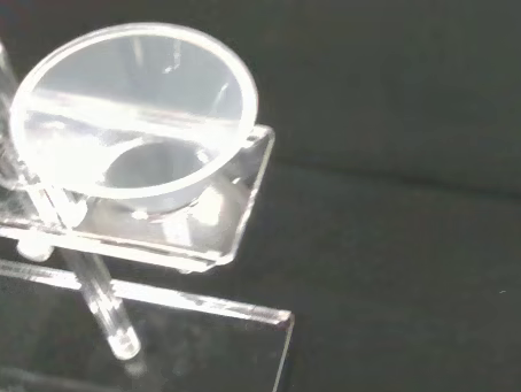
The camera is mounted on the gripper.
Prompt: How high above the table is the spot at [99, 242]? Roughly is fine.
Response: 18 cm

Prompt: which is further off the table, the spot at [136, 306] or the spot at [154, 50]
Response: the spot at [154, 50]

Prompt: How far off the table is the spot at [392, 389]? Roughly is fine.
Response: 0 cm

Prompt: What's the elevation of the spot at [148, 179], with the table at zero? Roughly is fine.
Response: 18 cm

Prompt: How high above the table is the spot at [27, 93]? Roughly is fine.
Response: 22 cm

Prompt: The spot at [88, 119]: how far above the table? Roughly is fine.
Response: 20 cm

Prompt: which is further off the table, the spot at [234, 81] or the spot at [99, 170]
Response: the spot at [234, 81]

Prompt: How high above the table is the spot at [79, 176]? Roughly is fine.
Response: 19 cm

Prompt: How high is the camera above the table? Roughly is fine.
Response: 41 cm

